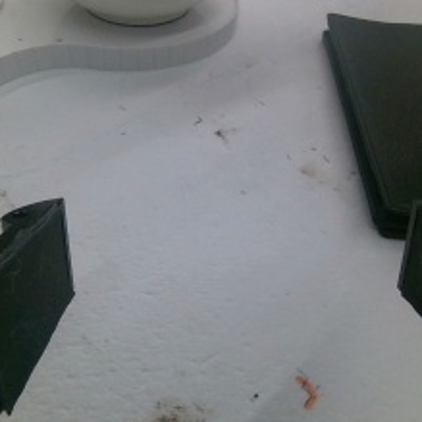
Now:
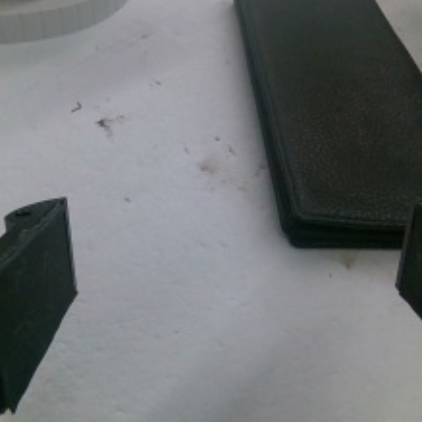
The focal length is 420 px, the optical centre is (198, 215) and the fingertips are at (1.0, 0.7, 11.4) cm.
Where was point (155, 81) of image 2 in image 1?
[259, 102]
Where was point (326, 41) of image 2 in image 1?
[409, 70]
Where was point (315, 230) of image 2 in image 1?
[403, 223]
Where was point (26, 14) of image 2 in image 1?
[157, 48]
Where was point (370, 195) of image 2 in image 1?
out of view
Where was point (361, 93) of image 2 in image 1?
out of view
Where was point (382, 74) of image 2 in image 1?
out of view
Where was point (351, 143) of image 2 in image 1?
out of view
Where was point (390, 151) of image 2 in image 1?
out of view
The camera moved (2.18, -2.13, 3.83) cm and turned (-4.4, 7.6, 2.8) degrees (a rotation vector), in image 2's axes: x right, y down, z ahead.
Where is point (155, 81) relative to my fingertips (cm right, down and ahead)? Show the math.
Match in image 1: (259, 102)
Lens distortion: small
Without the rotation = (259, 102) rotated by (4.4, -7.6, -2.8) degrees = (197, 66)
Disparity in x = 197 - 155 = 42 px
Pixels from centre = 197 - 198 = -1 px
Depth = (focal length * move right - pixels from centre * move ahead) / disparity = (420 * 2.18 - (-1) * 3.83) / 42 = (915.6 - (-3.83)) / 42 = 919.43 / 42 = 21.9 cm
Right of the camera = (x - centre x) * depth / focal length = (155 - 198) * 21.9 / 420 = -2.2 cm
Down from the camera = (y - centre y) * depth / focal length = (81 - 215) * 21.9 / 420 = -7.0 cm
From the fingertips = (right, down, depth) - fingertips = (-2.2, -7.0, 21.9) - (1.0, 0.7, 11.4) = (-3.2, -7.7, 10.5) cm
If I closed now, would that point be between the fingertips? no
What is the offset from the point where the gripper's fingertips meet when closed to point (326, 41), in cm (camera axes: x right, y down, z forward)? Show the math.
Match in image 1: (409, 70)
Lens distortion: small, but the shift is too small to rely on once the turn is undone
Depth by eye ~ 22.7 cm
Right of the camera = (x - centre x) * depth / focal length = (326 - 198) * 22.7 / 420 = 6.9 cm
Down from the camera = (y - centre y) * depth / focal length = (41 - 215) * 22.7 / 420 = -9.4 cm
From the fingertips = (right, down, depth) - fingertips = (6.9, -9.4, 22.7) - (1.0, 0.7, 11.4) = (5.9, -10.1, 11.3) cm
If I closed now, would that point be between the fingertips? no
